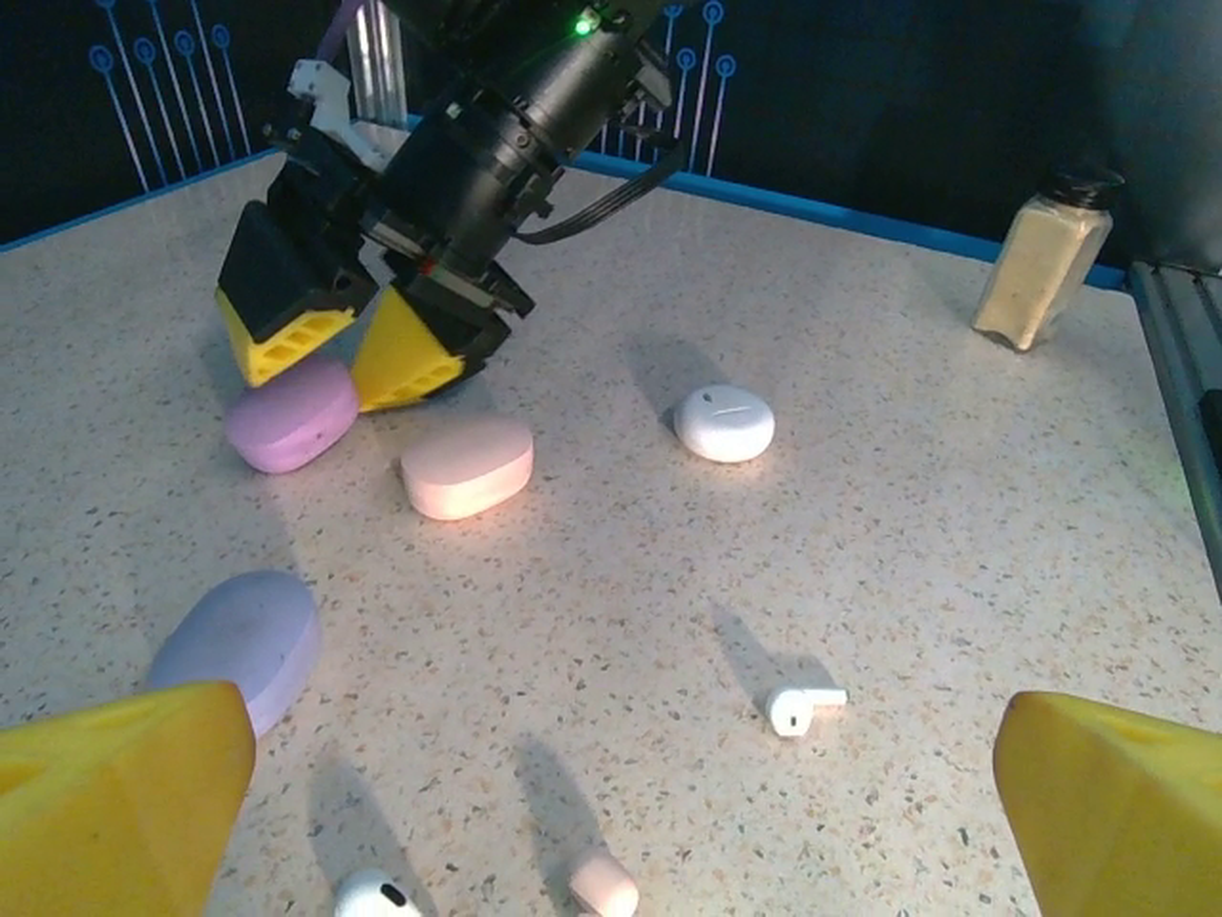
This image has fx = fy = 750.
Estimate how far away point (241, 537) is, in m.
0.30
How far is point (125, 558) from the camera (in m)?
0.29
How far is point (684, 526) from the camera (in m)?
0.33
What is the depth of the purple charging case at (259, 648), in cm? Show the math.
Actual size: about 4.4 cm
Opposite edges: (186, 617), (311, 671)
Apparent size = sqrt((311 - 186)^2 + (671 - 617)^2) = 136 px
Depth = focal length * actual size / apparent size = 750 * 4.4 / 136 = 24.3 cm
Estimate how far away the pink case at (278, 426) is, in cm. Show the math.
Actual size: about 5.6 cm
Opposite edges: (236, 450), (351, 385)
Apparent size = sqrt((351 - 236)^2 + (450 - 385)^2) = 132 px
Depth = focal length * actual size / apparent size = 750 * 5.6 / 132 = 31.8 cm
